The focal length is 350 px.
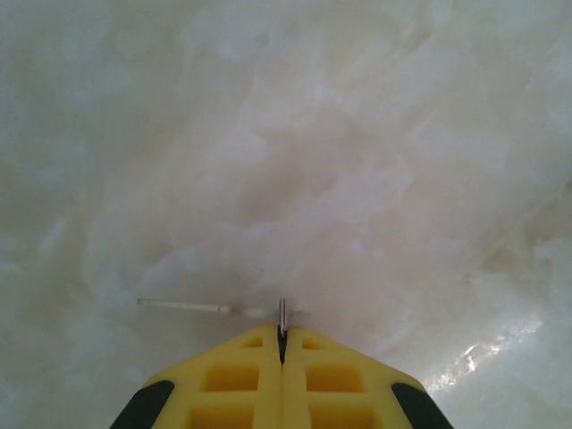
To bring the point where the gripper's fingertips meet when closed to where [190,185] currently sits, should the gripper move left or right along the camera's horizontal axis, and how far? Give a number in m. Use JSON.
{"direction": "left", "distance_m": 0.031}

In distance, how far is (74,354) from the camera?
12.0 centimetres

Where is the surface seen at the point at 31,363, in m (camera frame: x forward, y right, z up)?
(0.122, -0.087, -0.051)

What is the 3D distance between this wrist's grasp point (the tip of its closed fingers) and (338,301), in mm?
28

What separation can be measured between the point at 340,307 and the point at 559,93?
97 mm

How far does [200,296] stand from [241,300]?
14 mm

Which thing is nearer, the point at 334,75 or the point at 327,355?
the point at 327,355

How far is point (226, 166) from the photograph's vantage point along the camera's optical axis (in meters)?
0.117

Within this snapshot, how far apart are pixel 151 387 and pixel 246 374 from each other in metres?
0.019

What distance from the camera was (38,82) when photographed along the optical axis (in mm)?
122

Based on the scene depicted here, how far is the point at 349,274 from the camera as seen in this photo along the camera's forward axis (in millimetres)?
114

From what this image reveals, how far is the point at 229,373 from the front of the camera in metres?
0.073

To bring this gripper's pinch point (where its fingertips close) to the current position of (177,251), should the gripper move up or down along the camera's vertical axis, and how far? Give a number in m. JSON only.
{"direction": "up", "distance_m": 0.023}

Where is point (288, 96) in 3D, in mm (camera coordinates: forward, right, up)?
(116, 3, 40)

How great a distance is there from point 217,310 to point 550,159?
11.8 centimetres

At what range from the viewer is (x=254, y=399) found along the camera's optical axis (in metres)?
0.060

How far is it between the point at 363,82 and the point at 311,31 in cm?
2.4

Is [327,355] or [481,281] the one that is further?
[481,281]

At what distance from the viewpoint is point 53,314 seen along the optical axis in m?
0.121

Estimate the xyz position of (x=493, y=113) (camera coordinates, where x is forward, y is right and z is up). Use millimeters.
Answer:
(111, 68, 33)

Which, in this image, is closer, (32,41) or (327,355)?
(327,355)

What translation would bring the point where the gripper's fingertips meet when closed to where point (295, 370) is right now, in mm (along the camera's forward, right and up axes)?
(-25, 2, 4)

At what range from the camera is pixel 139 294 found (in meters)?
0.119

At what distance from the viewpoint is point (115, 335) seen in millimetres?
119

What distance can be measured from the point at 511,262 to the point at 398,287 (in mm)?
37
